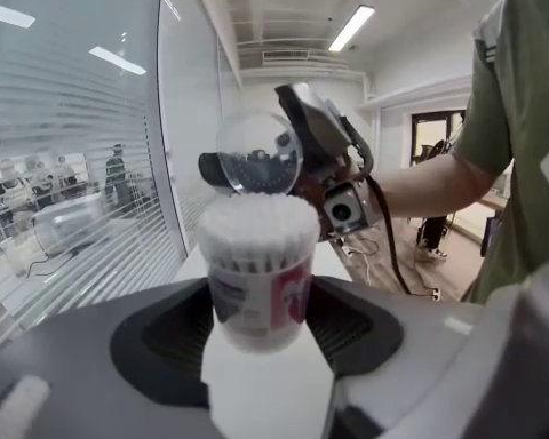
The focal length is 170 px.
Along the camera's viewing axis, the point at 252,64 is 258 centimeters out.
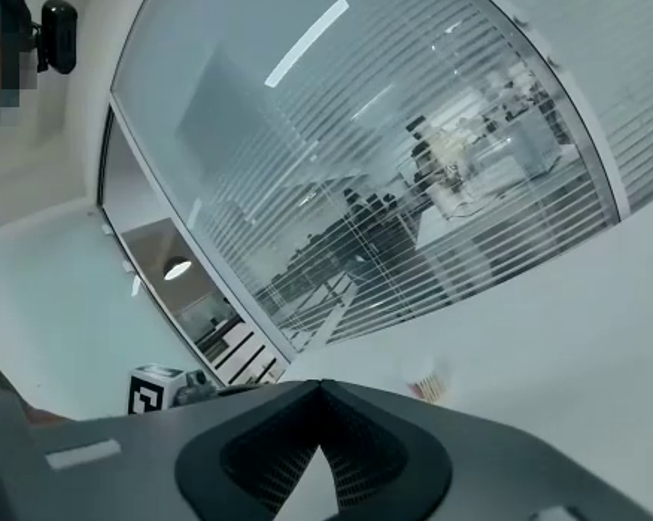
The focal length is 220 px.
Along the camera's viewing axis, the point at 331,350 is 65 centimeters out.
